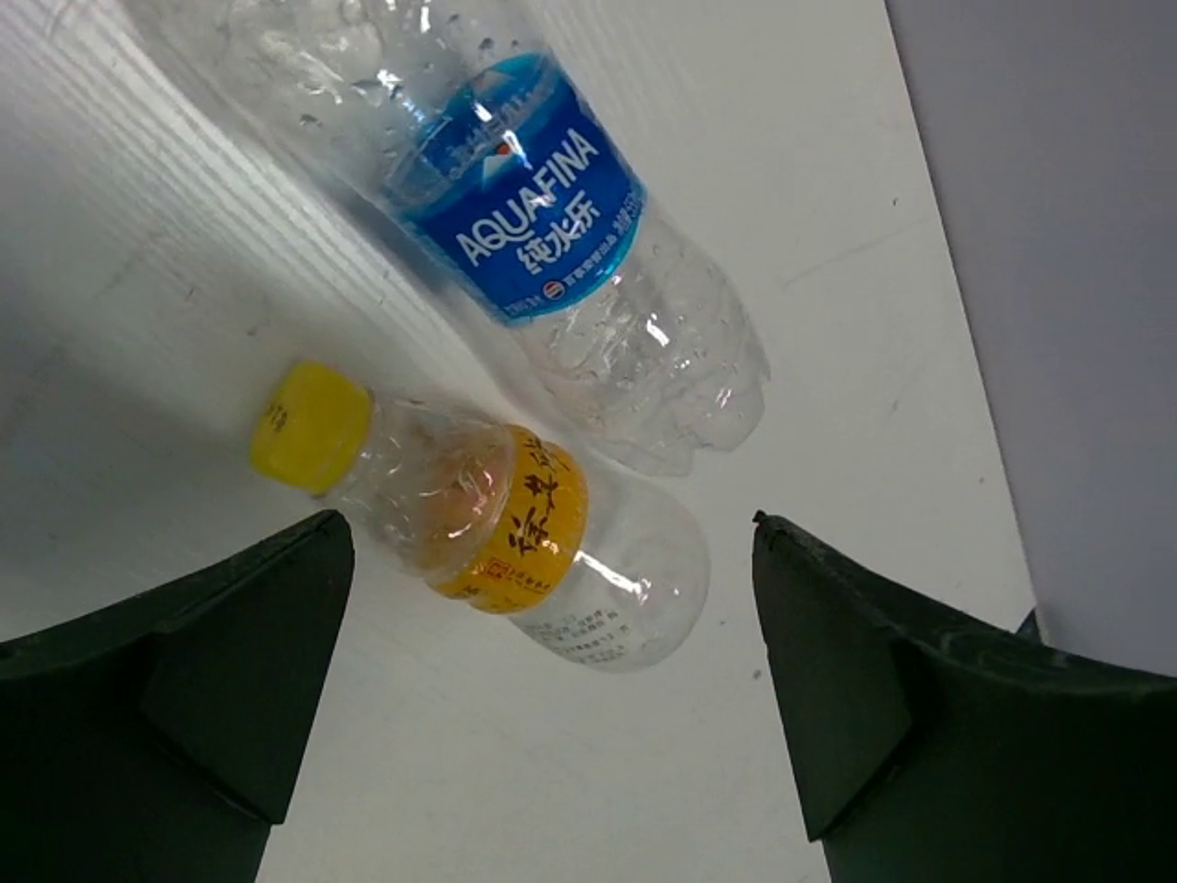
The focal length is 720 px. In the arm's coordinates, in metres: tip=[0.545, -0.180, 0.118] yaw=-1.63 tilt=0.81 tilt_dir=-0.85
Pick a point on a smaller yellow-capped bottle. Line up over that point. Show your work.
Smaller yellow-capped bottle: pixel (499, 532)
Where the gripper would land: (422, 448)
Error right in the image ≈ 0.012 m
Error up in the image ≈ -0.022 m
Image right, in the arm's axes = (cos(yaw), sin(yaw)) = (cos(-1.63), sin(-1.63)) = (-0.059, -0.998)
Image up, in the arm's axes = (-sin(yaw), cos(yaw)) = (0.998, -0.059)
Move = error right · image right + error up · image up = 0.012 · (-0.059, -0.998) + (-0.022) · (0.998, -0.059) = (-0.023, -0.011) m
New position = tip + move = (0.545, -0.180) + (-0.023, -0.011) = (0.522, -0.191) m
Distance to move = √((-0.023)² + (-0.011)²) = 0.025 m
Lined up already (within 0.02 m)? 0.025 ≥ 0.02, so no
